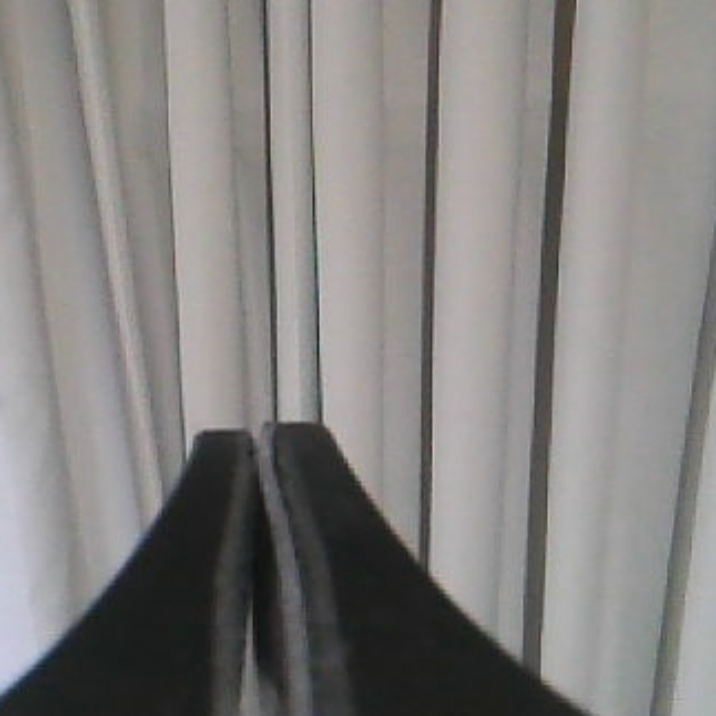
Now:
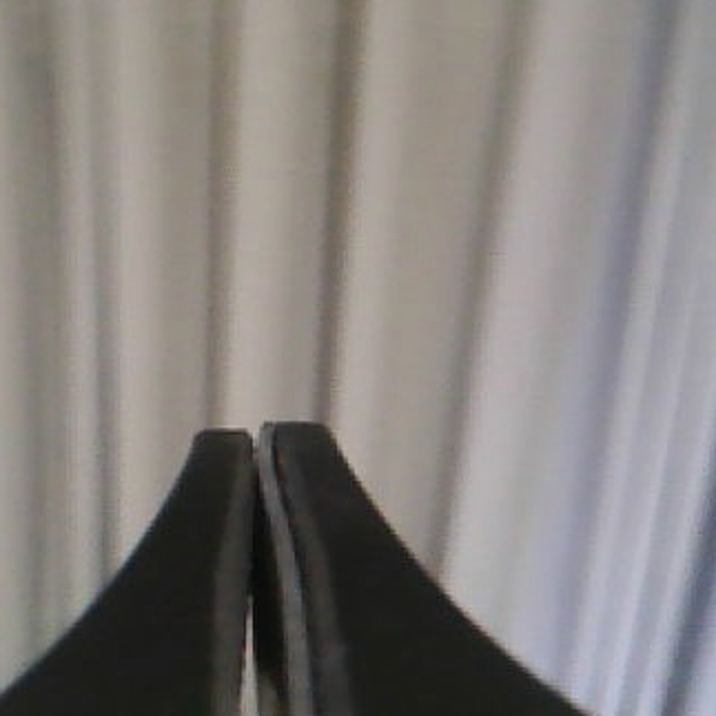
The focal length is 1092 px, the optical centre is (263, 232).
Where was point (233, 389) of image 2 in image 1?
[454, 466]
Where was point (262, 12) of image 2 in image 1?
[473, 93]
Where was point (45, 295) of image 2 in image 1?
[264, 373]
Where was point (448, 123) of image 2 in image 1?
[672, 192]
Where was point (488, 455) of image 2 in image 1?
out of view
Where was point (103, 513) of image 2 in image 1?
hidden
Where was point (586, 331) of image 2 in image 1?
out of view
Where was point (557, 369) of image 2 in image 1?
out of view
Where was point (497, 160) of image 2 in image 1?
out of view
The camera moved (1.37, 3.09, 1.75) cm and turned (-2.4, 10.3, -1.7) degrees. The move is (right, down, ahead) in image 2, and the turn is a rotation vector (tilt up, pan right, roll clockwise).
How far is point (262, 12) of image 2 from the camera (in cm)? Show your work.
Match in image 1: (473, 93)
Lens distortion: small
Corrected for the turn = (473, 93) rotated by (2.4, -10.3, 1.7) degrees = (279, 52)
Disparity in y = 52 - 12 = 40 px
Pixels from centre = 52 - 232 = -180 px
Depth = (focal length * move down - pixels from centre * move ahead) / disparity = (1092 * 3.09 - (-180) * 1.75) / 40 = (3374.28 - (-315)) / 40 = 3689.28 / 40 = 92.2 cm
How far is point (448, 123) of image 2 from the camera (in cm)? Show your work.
Match in image 1: (672, 192)
Lens distortion: small
Corrected for the turn = (672, 192) rotated by (2.4, -10.3, 1.7) degrees = (462, 158)
Disparity in y = 158 - 123 = 35 px
Pixels from centre = 158 - 232 = -74 px
Depth = (focal length * move down - pixels from centre * move ahead) / disparity = (1092 * 3.09 - (-74) * 1.75) / 35 = (3374.28 - (-129.5)) / 35 = 3503.78 / 35 = 100.1 cm
